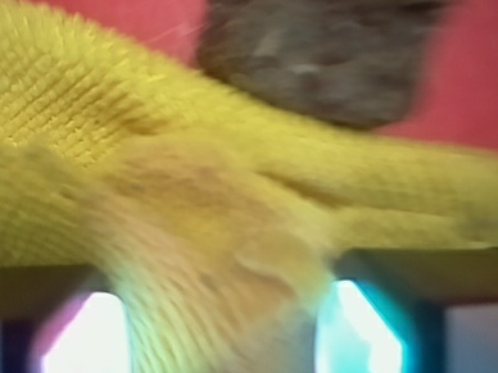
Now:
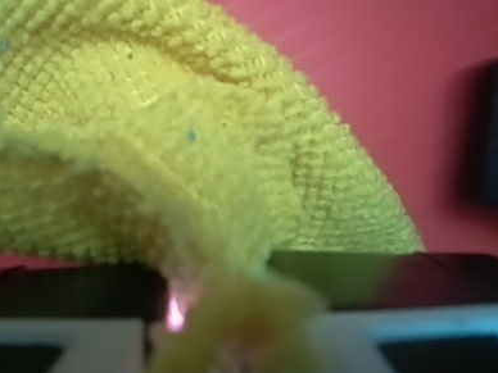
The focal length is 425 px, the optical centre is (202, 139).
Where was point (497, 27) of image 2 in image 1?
out of view
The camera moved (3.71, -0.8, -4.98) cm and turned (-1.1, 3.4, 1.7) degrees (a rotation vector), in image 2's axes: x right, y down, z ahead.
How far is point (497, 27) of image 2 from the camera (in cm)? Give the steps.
Match in image 1: out of view, so can't triangulate
Depth ≈ 15.2 cm
